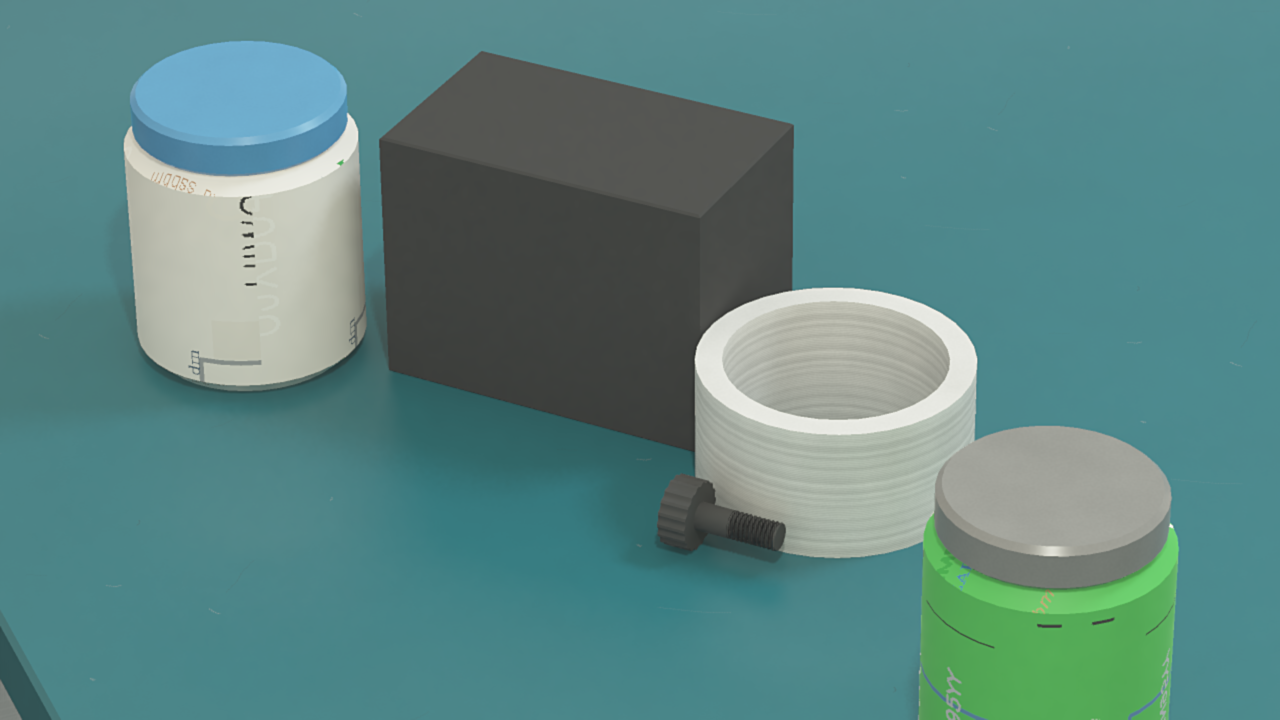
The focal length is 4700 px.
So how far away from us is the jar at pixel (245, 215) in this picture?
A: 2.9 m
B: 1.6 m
B
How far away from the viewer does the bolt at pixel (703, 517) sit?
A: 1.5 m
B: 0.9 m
A
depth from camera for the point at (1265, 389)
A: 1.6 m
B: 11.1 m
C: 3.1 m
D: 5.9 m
A
